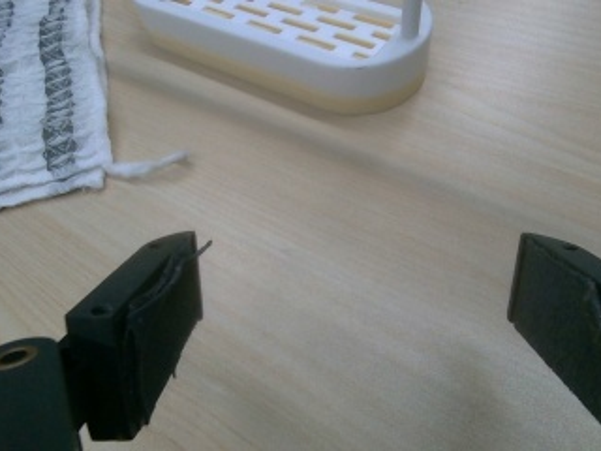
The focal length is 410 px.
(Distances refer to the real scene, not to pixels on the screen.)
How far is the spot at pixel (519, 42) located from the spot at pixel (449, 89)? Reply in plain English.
Best guess: 50 mm.
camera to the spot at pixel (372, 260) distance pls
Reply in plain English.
Approximately 141 mm.
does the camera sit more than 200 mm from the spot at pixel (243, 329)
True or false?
false
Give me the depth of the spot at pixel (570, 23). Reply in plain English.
Somewhere near 199 mm.
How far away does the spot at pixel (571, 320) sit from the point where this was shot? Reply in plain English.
I'd say 73 mm.
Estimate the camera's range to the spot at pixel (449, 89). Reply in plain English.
I'd estimate 183 mm.
